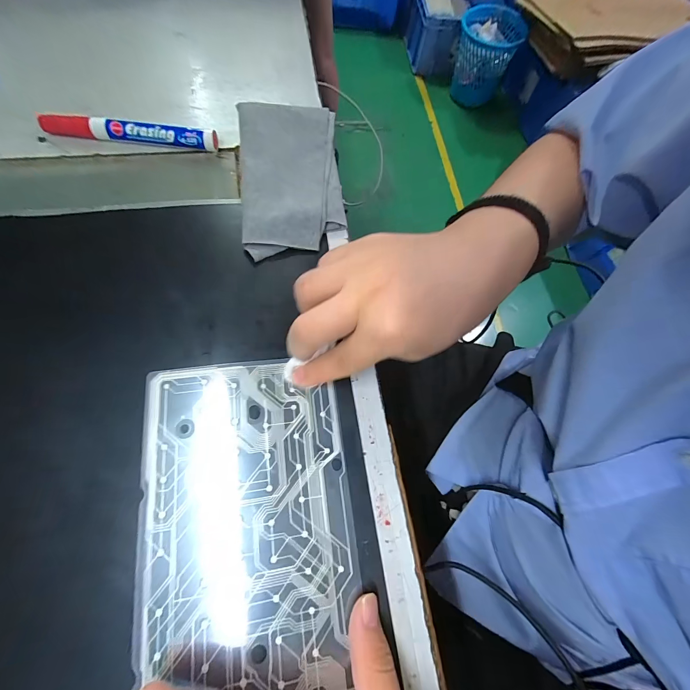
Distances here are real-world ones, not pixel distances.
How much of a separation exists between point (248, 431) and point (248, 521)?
0.052 meters

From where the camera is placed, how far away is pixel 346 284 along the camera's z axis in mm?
171

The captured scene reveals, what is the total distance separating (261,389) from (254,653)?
0.465ft

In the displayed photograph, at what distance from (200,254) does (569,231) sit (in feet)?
1.085

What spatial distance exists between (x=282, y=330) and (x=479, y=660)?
0.419m

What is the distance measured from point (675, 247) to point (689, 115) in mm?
83

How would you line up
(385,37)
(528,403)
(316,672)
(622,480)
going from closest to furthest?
(316,672)
(622,480)
(528,403)
(385,37)

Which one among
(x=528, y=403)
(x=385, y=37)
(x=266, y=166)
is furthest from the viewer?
(x=385, y=37)

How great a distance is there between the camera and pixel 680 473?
0.178 meters

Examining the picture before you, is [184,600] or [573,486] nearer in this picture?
[184,600]

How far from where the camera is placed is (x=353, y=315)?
16.3 centimetres

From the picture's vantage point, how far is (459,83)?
64.46 inches

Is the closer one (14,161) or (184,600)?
(184,600)

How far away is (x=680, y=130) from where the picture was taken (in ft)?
0.627

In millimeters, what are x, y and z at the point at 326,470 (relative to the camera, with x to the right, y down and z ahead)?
(-12, 80, 198)

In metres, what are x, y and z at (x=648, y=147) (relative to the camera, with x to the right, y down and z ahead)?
(0.202, -0.131, 0.205)

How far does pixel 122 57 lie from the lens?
1.132 feet

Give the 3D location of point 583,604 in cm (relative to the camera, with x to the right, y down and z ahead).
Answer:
(19.5, 21.2, 25.2)

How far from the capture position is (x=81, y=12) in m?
0.307

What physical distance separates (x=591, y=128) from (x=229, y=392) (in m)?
0.350

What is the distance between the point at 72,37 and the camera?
321 mm

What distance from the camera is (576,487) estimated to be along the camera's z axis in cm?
21.3

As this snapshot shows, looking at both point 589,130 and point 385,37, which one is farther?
point 385,37
